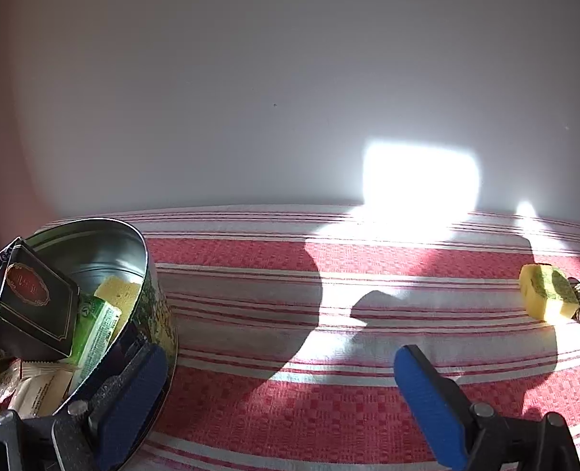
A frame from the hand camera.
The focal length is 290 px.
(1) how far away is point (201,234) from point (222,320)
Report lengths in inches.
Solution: Estimated: 6.1 in.
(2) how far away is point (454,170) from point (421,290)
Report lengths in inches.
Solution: Estimated: 8.8 in.
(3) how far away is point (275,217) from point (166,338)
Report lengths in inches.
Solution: Estimated: 9.2 in.
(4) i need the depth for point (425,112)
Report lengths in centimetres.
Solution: It's about 33.4 cm away.
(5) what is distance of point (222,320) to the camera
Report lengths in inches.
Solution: Somewhere near 8.7 in.
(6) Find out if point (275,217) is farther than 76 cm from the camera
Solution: no
